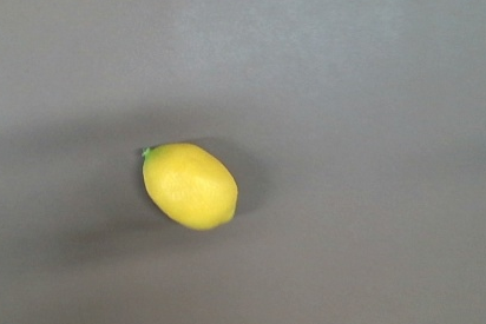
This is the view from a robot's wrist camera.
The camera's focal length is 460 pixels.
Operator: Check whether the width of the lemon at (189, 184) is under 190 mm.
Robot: Yes.
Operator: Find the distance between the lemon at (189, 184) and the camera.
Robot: 37.9 cm from the camera.
